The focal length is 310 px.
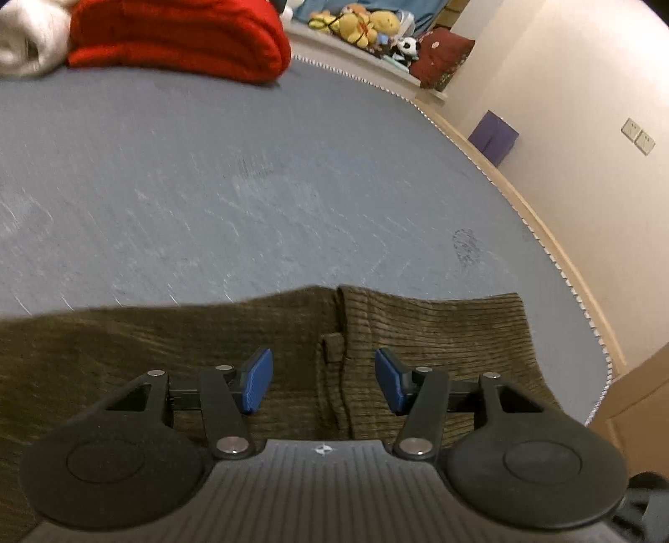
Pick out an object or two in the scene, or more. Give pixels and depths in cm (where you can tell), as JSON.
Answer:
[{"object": "grey bed", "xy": [250, 188], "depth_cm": 38.9}, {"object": "purple box", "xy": [494, 136], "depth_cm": 117.3}, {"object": "folded red blanket", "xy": [175, 37], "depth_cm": 46.5}, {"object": "dark red cushion", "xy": [443, 54], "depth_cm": 113.5}, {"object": "olive corduroy pants", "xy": [234, 334]}]

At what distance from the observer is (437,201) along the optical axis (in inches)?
25.10

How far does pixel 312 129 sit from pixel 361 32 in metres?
1.005

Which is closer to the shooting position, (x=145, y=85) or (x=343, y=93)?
(x=145, y=85)

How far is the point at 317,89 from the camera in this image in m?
0.822

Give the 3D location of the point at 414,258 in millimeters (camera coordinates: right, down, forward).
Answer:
(133, -34, 451)

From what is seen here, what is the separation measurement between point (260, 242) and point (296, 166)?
7.77 inches

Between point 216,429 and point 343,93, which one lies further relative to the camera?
point 343,93

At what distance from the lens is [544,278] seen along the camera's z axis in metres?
0.695

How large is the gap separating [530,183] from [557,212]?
0.647ft

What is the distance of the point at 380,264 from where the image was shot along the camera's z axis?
404 millimetres

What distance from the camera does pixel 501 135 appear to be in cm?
116.7

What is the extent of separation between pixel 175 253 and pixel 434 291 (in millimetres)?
335

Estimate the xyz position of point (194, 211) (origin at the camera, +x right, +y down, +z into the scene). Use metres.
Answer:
(-0.146, -0.077, 0.321)

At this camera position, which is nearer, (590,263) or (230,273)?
(230,273)

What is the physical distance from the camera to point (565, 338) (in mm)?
554

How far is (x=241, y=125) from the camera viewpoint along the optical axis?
489 mm

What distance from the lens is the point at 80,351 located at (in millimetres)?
147
